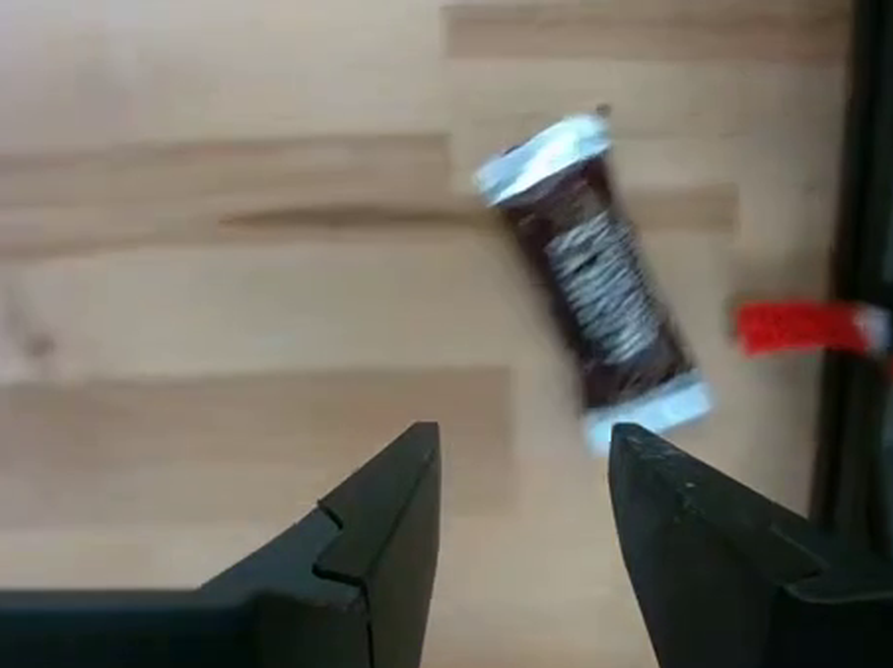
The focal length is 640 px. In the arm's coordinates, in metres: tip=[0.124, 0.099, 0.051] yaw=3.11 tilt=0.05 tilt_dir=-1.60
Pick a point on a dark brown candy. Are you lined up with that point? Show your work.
Dark brown candy: pixel (594, 286)
Going straight down, the gripper lands at: (521, 354)
Error right in the picture: about 0.016 m
Error up in the picture: about 0.020 m
Picture right, in the arm's axes = (cos(yaw), sin(yaw)) = (cos(3.11), sin(3.11)) = (-1.000, 0.032)
Picture up, in the arm's axes = (-sin(yaw), cos(yaw)) = (-0.032, -1.000)
Move = error right * picture right + error up * picture up = 0.016 * (-1.000, 0.032) + 0.020 * (-0.032, -1.000) = (-0.017, -0.019) m
Target = tip + move = (0.124, 0.099) + (-0.017, -0.019) = (0.107, 0.080) m
Distance to move = sqrt((-0.017)^2 + (-0.019)^2) = 0.025 m
Lined up (within 0.02 m)? 0.025 >= 0.02, so no
